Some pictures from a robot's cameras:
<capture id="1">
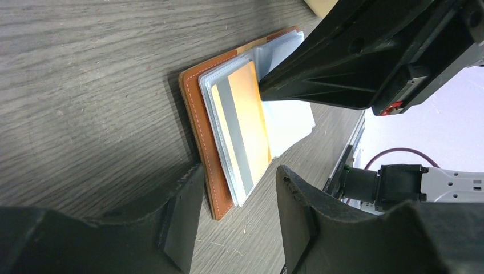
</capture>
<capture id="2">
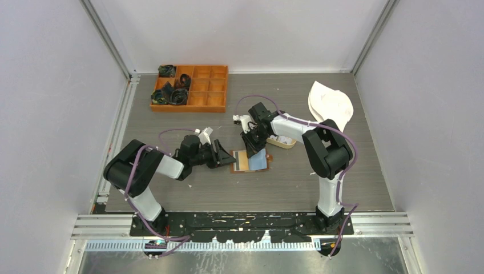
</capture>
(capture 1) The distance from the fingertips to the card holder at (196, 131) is 1.3 inches.
